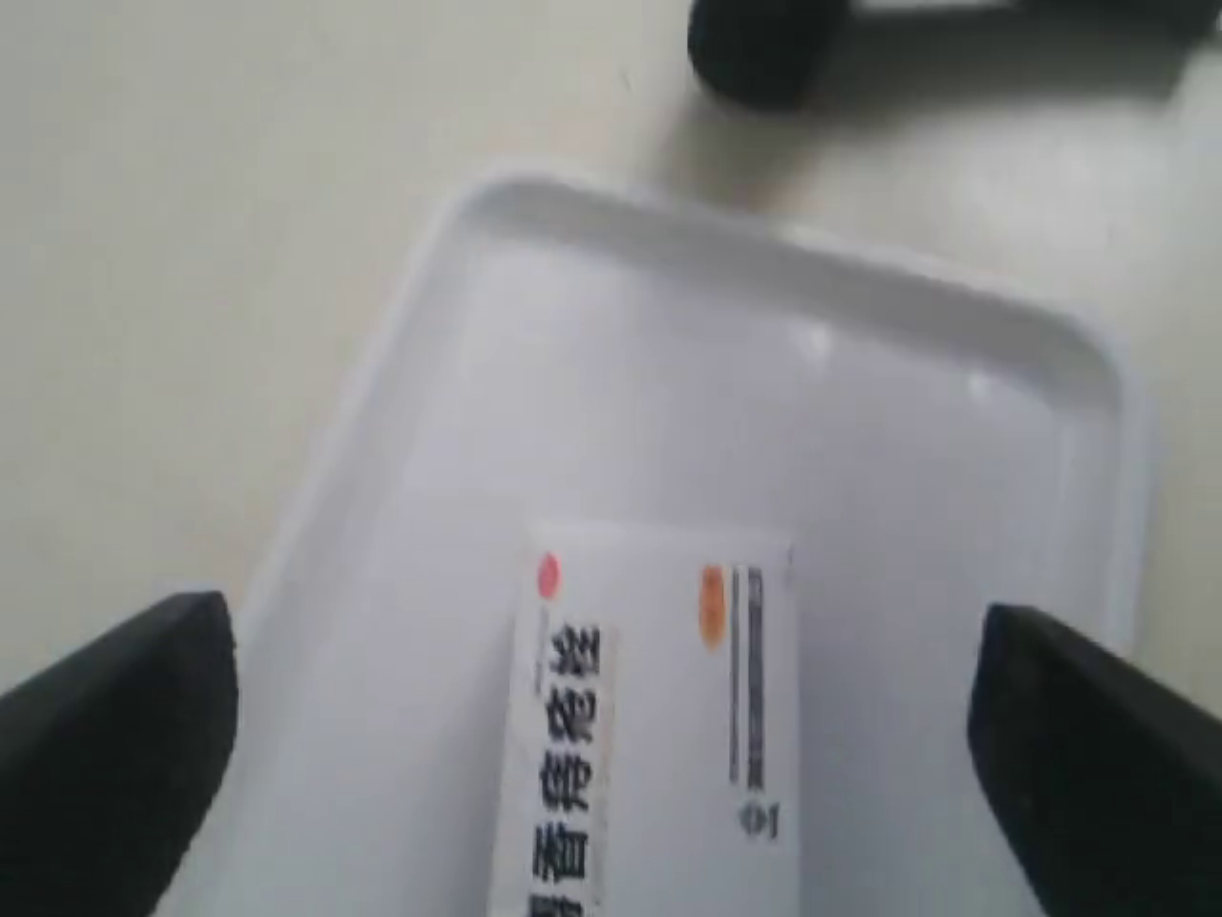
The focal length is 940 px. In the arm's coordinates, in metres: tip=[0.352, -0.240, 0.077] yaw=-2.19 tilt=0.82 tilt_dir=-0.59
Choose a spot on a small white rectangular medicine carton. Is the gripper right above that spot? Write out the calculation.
Small white rectangular medicine carton: pixel (650, 726)
Where the gripper would land: (622, 729)
Gap right in the picture ≈ 0.004 m
Gap up in the picture ≈ 0.001 m
Picture right, in the arm's axes = (cos(yaw), sin(yaw)) = (cos(-2.19), sin(-2.19)) = (-0.580, -0.814)
Picture up, in the arm's axes = (-sin(yaw), cos(yaw)) = (0.814, -0.580)
Move = gap right × picture right + gap up × picture up = 0.004 × (-0.580, -0.814) + 0.001 × (0.814, -0.580) = (-0.002, -0.004) m
Goal = tip + move = (0.352, -0.240) + (-0.002, -0.004) = (0.350, -0.244) m
Distance to move = √((-0.002)² + (-0.004)²) = 0.004 m
Lined up (within 0.02 m)? 0.004 < 0.02, so yes
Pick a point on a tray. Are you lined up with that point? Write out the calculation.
Tray: pixel (1070, 440)
Where the gripper would land: (622, 729)
Gap right in the picture ≈ 0.109 m
Gap up in the picture ≈ 0.076 m
Picture right, in the arm's axes = (cos(yaw), sin(yaw)) = (cos(-2.19), sin(-2.19)) = (-0.580, -0.814)
Picture up, in the arm's axes = (-sin(yaw), cos(yaw)) = (0.814, -0.580)
Move = gap right × picture right + gap up × picture up = 0.109 × (-0.580, -0.814) + 0.076 × (0.814, -0.580) = (-0.001, -0.133) m
Goal = tip + move = (0.352, -0.240) + (-0.001, -0.133) = (0.351, -0.373) m
Distance to move = √((-0.001)² + (-0.133)²) = 0.133 m
Lined up (within 0.02 m)? 0.133 ≥ 0.02, so no
